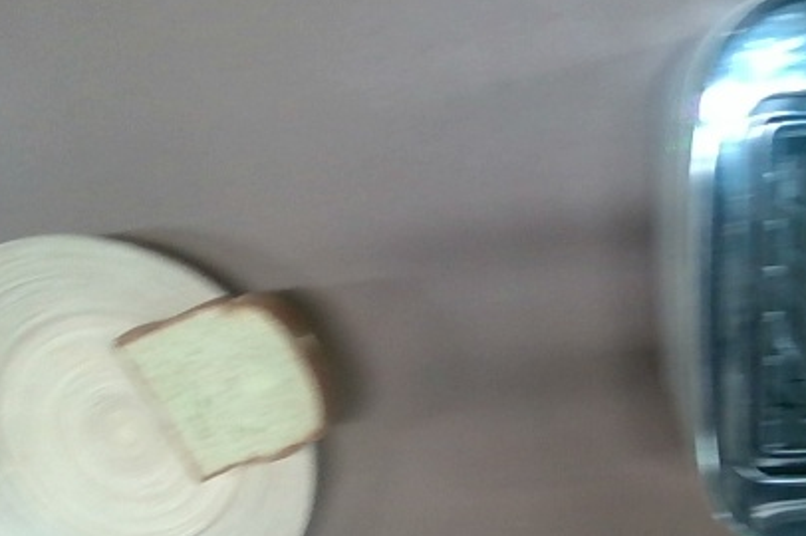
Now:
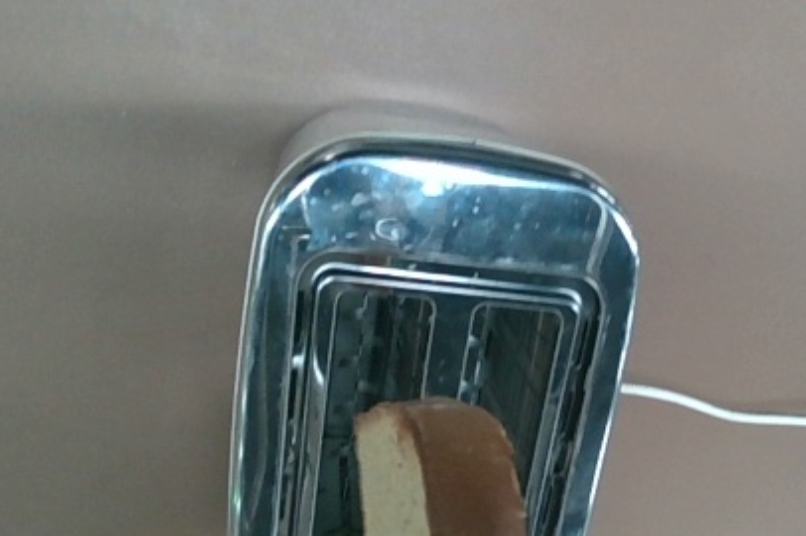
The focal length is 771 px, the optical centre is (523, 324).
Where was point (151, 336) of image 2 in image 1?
[565, 277]
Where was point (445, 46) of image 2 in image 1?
out of view
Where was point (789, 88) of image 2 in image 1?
out of view
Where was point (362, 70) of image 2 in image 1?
out of view
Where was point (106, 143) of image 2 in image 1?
[513, 113]
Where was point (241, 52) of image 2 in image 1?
[612, 7]
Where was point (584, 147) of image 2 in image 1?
out of view
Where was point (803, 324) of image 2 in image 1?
out of view
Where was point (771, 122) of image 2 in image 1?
out of view
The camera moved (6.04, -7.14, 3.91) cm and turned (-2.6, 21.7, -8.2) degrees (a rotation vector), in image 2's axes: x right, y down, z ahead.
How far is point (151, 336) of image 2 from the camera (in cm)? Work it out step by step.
Match in image 1: (565, 277)
Lens distortion: small
Without the rotation = (565, 277) rotated by (2.6, -21.7, 8.2) degrees = (274, 223)
Shift in x = 274 - 151 = 123 px
Pixels from centre = 274 - 523 = -249 px
Depth = (focal length * move right - pixels from centre * move ahead) / shift = (771 * 6.04 - (-249) * 3.91) / 123 = (4656.84 - (-973.59)) / 123 = 5630.43 / 123 = 45.8 cm
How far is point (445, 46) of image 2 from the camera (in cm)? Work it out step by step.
Match in image 1: out of view, so can't triangulate
Estimated depth: about 43.9 cm
